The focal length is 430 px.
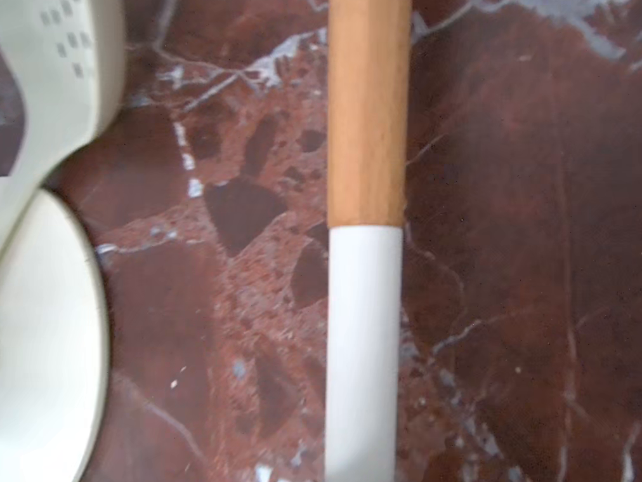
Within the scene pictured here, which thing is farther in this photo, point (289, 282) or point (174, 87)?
point (174, 87)

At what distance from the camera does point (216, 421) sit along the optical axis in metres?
0.14

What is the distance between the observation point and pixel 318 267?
126mm

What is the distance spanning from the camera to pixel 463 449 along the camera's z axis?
4.00 inches

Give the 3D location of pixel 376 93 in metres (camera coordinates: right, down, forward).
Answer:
(0.012, -0.027, 0.087)

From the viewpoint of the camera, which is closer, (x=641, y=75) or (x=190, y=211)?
(x=641, y=75)

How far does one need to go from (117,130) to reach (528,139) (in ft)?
0.48

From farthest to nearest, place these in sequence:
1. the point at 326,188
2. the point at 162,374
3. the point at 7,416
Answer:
1. the point at 7,416
2. the point at 162,374
3. the point at 326,188

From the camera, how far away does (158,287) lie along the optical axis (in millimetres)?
154

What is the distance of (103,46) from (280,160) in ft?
0.19

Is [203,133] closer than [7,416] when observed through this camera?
Yes

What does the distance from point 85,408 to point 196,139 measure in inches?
3.81

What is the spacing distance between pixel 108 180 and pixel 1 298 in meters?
0.07

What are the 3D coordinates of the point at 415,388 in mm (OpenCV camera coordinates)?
(25, 36, 109)

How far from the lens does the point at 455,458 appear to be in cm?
10.2

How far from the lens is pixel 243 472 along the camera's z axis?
0.425 ft

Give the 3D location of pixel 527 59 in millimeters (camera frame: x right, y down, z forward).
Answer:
(52, -42, 106)

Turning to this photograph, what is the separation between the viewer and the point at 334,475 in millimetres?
84

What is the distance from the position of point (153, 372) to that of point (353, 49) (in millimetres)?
118

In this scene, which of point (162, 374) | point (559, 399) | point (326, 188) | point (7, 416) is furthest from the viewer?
point (7, 416)

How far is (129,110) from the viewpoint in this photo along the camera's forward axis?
169mm

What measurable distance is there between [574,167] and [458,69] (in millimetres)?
38

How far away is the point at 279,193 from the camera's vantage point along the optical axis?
0.14 meters
